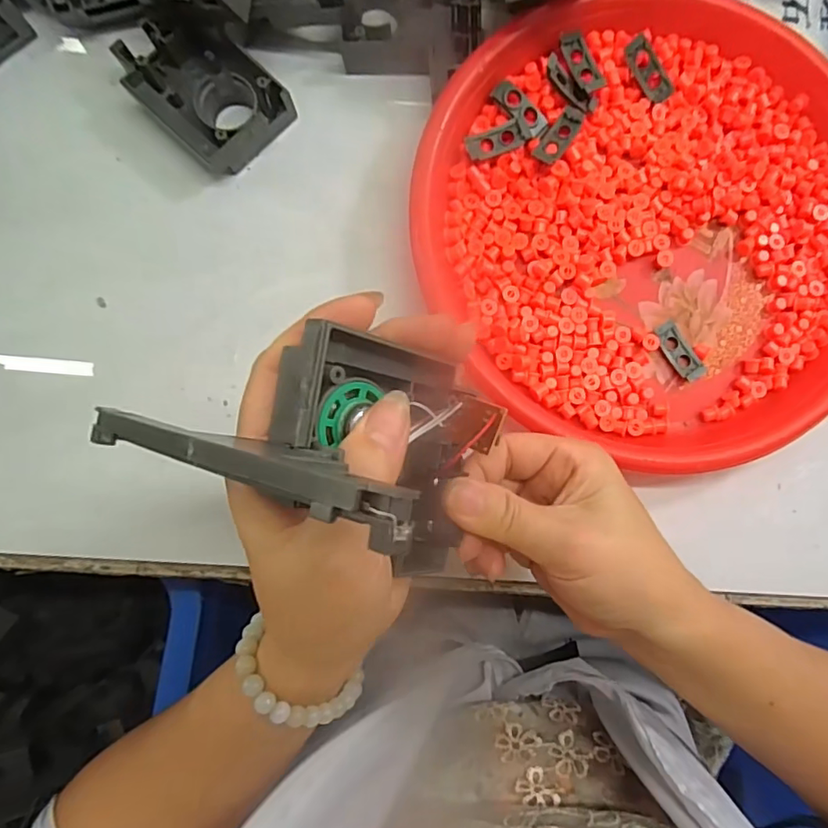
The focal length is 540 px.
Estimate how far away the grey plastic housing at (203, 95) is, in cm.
28.2
